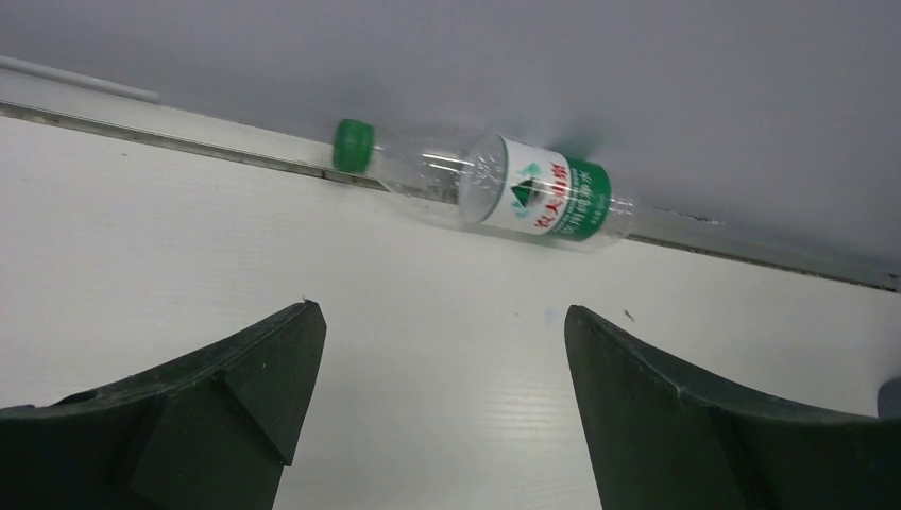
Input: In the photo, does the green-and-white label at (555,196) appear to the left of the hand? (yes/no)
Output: no
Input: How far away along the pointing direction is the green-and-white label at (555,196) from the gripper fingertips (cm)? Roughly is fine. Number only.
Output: 15
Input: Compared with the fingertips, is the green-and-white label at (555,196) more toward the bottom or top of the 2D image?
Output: top
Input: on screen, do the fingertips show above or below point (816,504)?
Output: above
